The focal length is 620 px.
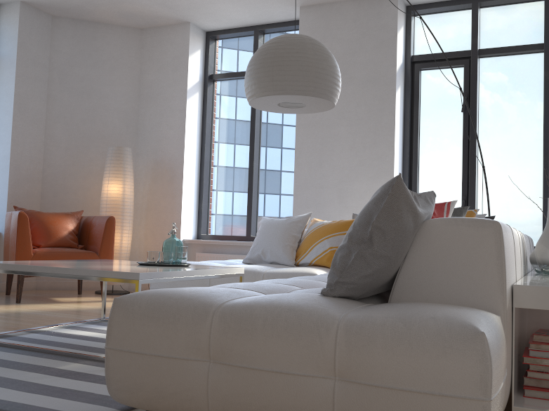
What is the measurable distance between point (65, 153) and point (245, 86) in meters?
3.62

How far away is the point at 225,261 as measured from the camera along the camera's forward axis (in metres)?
4.98

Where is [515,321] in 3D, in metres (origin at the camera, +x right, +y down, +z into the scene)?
(0.86, 0.42, 2.26)

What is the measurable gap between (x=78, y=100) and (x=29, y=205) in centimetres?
128

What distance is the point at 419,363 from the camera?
5.50ft

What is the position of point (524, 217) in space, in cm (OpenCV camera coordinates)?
(228, 11, 575)

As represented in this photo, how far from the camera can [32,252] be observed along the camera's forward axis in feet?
17.5

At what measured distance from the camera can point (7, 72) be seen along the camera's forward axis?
250 inches

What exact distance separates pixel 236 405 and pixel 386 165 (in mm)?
4216

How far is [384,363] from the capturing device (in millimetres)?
1716

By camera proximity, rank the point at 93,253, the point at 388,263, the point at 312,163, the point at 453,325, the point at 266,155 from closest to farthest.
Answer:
1. the point at 453,325
2. the point at 388,263
3. the point at 93,253
4. the point at 312,163
5. the point at 266,155

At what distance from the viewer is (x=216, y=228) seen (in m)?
7.06

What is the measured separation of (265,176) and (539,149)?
2.75m

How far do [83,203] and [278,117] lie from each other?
7.68 feet

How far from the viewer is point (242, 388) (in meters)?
1.89

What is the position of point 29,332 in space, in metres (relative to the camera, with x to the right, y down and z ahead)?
(-1.46, 0.76, 3.69)

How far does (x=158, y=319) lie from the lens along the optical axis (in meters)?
2.03

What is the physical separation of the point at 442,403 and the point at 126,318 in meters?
1.04

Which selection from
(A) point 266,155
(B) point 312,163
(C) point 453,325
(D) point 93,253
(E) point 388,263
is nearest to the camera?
(C) point 453,325

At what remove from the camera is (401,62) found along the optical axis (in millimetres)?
6055

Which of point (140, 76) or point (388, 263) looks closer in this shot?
point (388, 263)

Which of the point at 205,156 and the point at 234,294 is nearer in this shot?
the point at 234,294

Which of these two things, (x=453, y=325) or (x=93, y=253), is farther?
(x=93, y=253)
